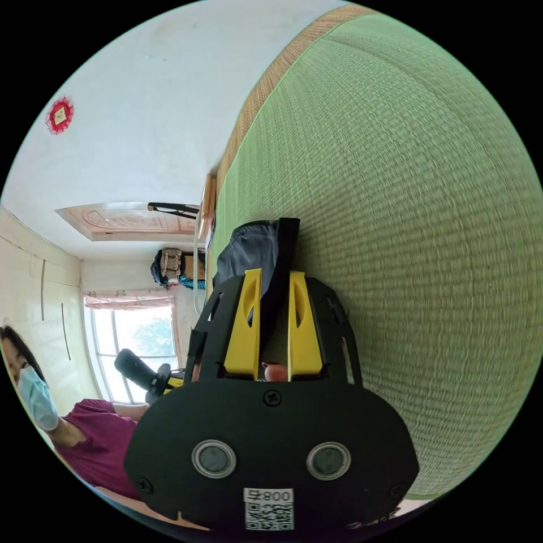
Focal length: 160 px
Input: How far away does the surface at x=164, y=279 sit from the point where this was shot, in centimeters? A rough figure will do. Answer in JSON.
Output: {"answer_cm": 256}
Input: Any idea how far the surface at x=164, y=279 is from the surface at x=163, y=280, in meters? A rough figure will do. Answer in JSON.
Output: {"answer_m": 0.04}
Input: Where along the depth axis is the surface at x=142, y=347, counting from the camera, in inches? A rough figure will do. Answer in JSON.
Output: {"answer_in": 120}
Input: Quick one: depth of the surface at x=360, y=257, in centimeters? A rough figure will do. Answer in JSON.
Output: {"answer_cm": 15}
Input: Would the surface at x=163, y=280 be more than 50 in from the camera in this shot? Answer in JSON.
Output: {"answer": true}
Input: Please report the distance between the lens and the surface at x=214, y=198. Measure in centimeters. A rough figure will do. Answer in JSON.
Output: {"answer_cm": 106}
